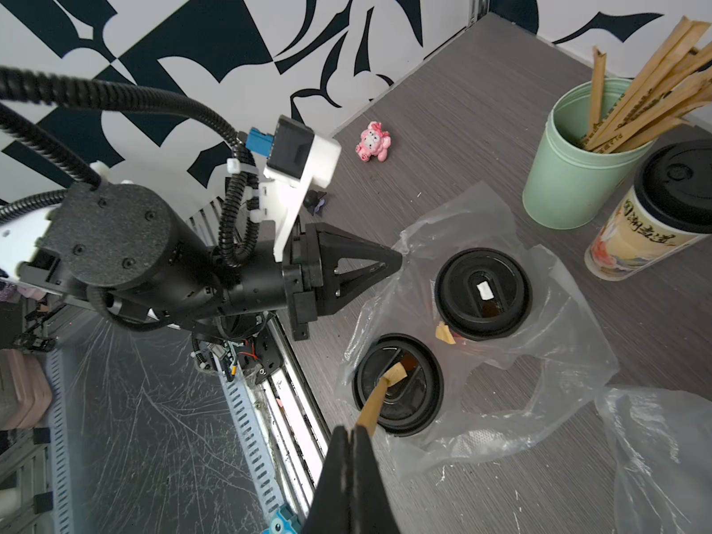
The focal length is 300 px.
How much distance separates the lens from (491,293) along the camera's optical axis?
0.283 meters

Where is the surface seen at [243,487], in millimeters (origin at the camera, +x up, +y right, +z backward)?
(-313, -172, -451)

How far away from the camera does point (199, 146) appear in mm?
598

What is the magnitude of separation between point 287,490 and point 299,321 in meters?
0.342

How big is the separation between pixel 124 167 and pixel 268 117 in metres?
0.282

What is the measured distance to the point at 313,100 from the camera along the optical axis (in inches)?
25.93

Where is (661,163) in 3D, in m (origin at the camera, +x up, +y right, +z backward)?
(0.088, 0.281, -0.278)

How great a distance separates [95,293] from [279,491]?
404 millimetres

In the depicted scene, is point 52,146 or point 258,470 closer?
point 52,146

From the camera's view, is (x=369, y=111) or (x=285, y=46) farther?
(x=369, y=111)

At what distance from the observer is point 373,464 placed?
0.077 m

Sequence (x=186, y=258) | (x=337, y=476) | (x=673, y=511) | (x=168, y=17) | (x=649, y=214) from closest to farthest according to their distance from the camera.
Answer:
(x=337, y=476)
(x=186, y=258)
(x=649, y=214)
(x=673, y=511)
(x=168, y=17)

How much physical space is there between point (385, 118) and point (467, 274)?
0.456 m

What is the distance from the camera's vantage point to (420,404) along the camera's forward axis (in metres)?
0.269

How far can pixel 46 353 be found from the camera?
0.667 m

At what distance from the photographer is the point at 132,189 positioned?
17.2 cm

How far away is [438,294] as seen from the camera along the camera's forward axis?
301 millimetres
